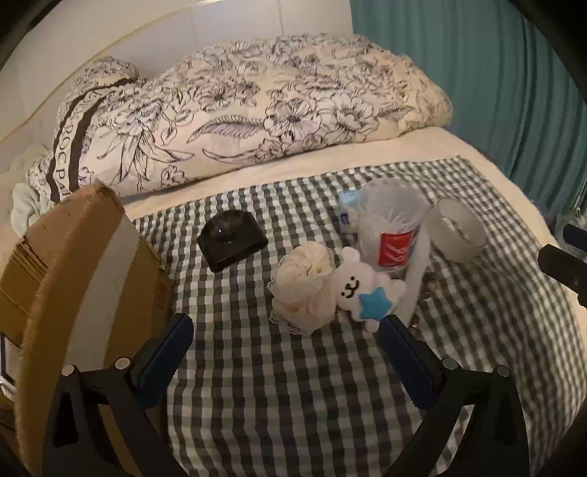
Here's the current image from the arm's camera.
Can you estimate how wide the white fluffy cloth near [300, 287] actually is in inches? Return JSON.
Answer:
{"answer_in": 2.1}
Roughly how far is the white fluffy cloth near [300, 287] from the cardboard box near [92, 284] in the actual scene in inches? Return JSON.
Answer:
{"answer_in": 6.5}
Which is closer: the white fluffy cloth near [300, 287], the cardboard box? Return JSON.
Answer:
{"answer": "cardboard box"}
